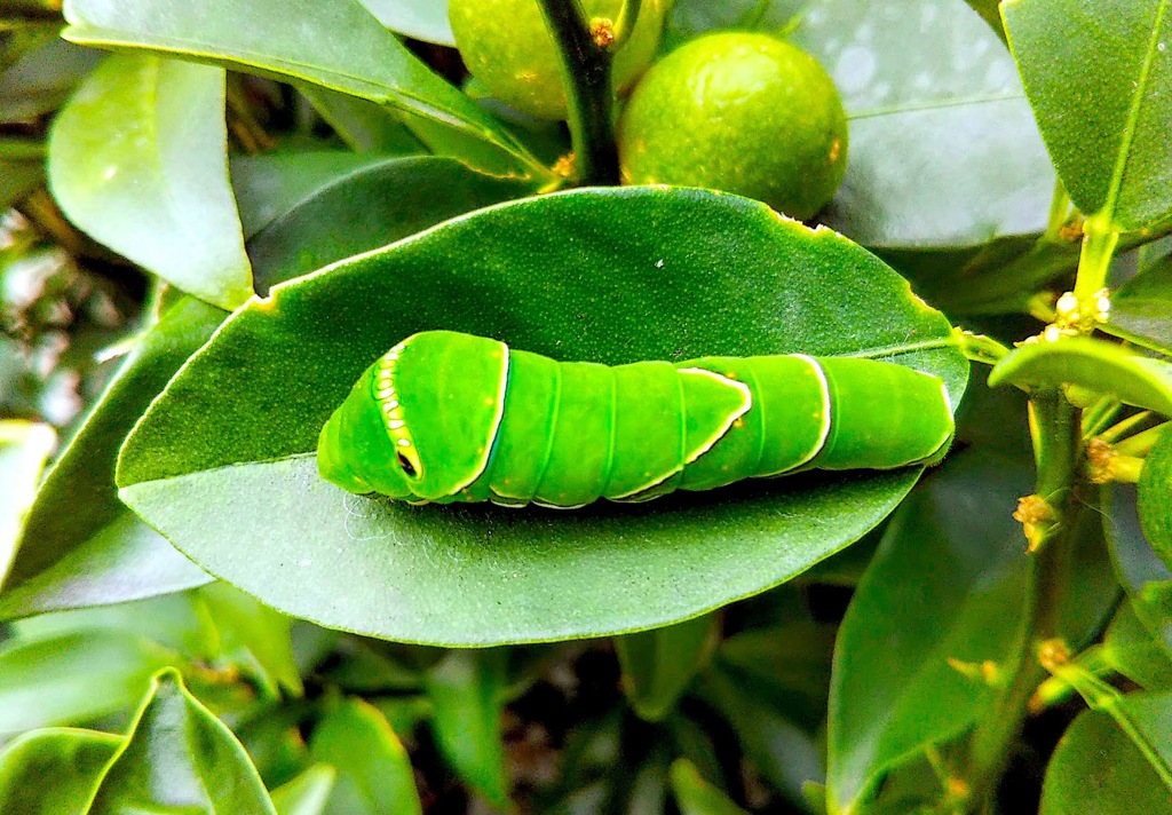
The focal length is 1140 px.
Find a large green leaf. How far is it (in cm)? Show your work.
Pixel: (557, 310)
Edges: (125, 498), (944, 329)
Size in the image = √((944 − 125)² + (498 − 329)²) = 836 px
True size ≈ 5.8 cm
Distance from the camera = focal length × true size ÷ size in the image = 1140 × 5.8 ÷ 836 = 7.9 cm
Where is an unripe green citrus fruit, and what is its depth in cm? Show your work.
Pixel: (738, 124)
Edges: (628, 107), (844, 140)
Size in the image = √((844 − 628)² + (140 − 107)²) = 219 px
True size ≈ 1.6 cm
Distance from the camera = focal length × true size ÷ size in the image = 1140 × 1.6 ÷ 219 = 8.3 cm
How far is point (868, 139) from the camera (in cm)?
9.5
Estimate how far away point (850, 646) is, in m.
0.093
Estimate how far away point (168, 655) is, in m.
0.111
